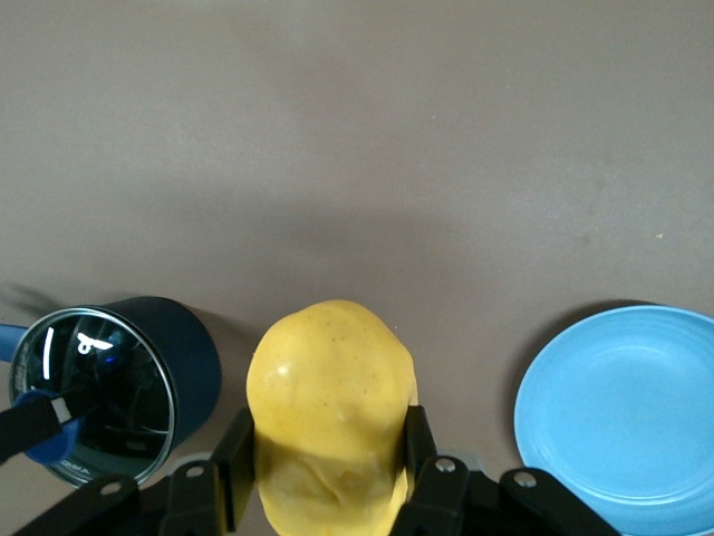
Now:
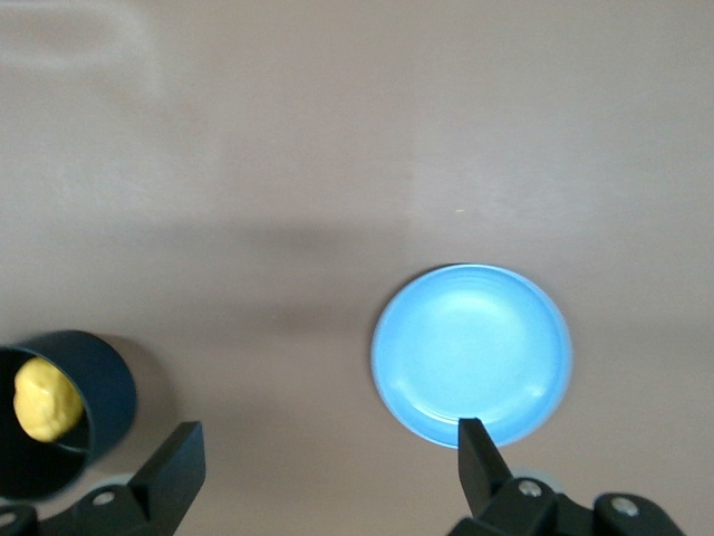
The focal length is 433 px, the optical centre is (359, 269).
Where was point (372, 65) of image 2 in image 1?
[578, 35]
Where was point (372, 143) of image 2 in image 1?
[559, 135]
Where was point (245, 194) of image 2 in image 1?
[387, 177]
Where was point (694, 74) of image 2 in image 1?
out of view
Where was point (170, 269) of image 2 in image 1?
[282, 251]
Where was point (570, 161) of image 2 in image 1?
out of view
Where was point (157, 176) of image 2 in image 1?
[286, 141]
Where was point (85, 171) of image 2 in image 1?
[204, 124]
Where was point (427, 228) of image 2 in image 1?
[611, 251]
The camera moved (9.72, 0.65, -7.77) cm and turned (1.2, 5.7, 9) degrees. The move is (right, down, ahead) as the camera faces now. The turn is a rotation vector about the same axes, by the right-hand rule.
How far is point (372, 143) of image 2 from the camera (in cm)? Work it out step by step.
Same point in image 1: (559, 135)
Lens distortion: small
Corrected for the turn = (559, 135) rotated by (-1.2, -5.7, -9) degrees = (487, 125)
Disparity in x = 487 - 372 = 115 px
Pixels from centre = 487 - 359 = 128 px
Depth = (focal length * move right - pixels from centre * move ahead) / disparity = (433 * 9.72 - 128 * (-7.77)) / 115 = (4208.76 - (-994.56)) / 115 = 5203.32 / 115 = 45.2 cm
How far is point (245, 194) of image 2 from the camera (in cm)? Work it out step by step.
Same point in image 1: (387, 177)
Lens distortion: small
Corrected for the turn = (387, 177) rotated by (-1.2, -5.7, -9) degrees = (330, 187)
Disparity in x = 330 - 245 = 85 px
Pixels from centre = 330 - 359 = -29 px
Depth = (focal length * move right - pixels from centre * move ahead) / disparity = (433 * 9.72 - (-29) * (-7.77)) / 85 = (4208.76 - 225.33) / 85 = 3983.43 / 85 = 46.9 cm
